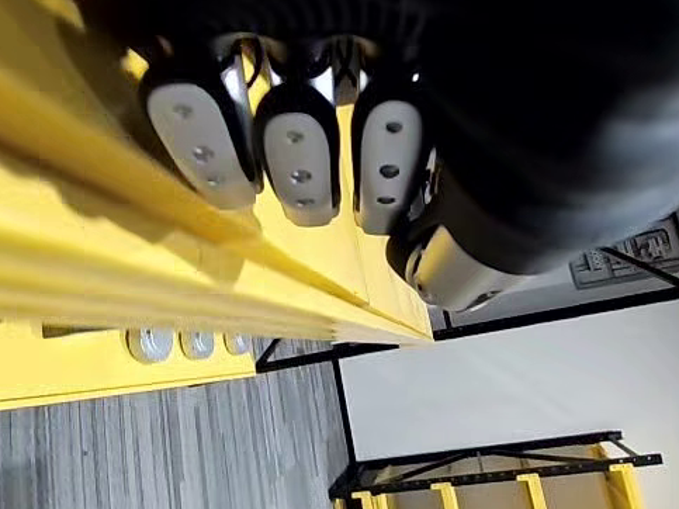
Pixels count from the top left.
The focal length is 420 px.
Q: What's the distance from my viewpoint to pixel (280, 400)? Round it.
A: Depth: 169 centimeters.
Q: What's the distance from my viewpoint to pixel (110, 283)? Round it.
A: Depth: 11 centimeters.
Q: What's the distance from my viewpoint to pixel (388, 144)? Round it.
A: Depth: 8 centimeters.
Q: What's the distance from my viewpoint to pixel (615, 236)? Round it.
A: Depth: 7 centimeters.
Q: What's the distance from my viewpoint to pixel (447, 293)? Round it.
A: Depth: 10 centimeters.
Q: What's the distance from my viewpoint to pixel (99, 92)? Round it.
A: Depth: 9 centimeters.
